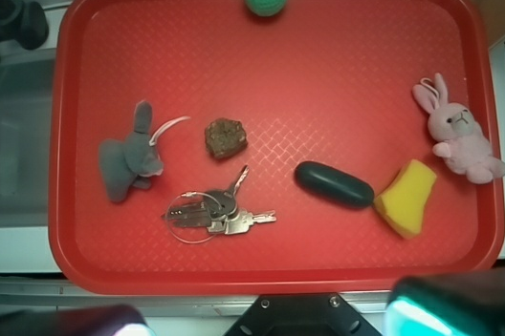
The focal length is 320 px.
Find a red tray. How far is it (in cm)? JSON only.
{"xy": [367, 36], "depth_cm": 29.9}
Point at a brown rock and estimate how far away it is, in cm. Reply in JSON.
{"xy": [226, 138], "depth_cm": 26.6}
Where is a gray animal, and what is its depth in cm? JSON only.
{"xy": [129, 157], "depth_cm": 25.1}
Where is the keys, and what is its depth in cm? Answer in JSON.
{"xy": [214, 213], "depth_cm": 28.0}
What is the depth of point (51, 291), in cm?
28.1
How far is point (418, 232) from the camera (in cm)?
27.5
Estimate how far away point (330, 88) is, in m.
0.295
